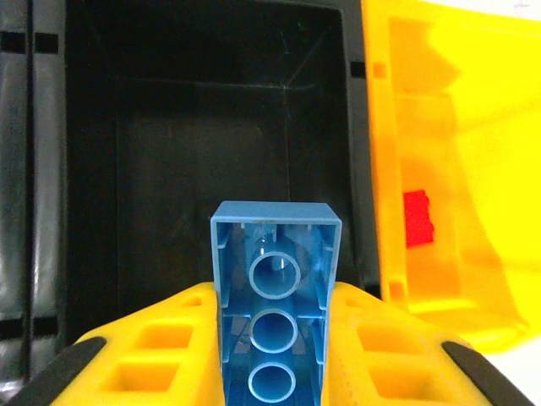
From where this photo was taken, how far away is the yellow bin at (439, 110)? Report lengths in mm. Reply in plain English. The range from the camera to the yellow bin at (439, 110) is 232mm.
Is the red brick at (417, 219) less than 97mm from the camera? no
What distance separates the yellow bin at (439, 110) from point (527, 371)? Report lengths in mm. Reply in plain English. The segment joining the yellow bin at (439, 110) and point (527, 371) has a length of 199mm.
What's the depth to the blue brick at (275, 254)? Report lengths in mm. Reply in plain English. The distance from the camera to the blue brick at (275, 254) is 85mm.
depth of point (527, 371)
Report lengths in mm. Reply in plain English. Point (527, 371) is at a depth of 238mm.
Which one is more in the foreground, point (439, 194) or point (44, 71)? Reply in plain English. For point (439, 194) versus point (44, 71), closer to the camera is point (44, 71).
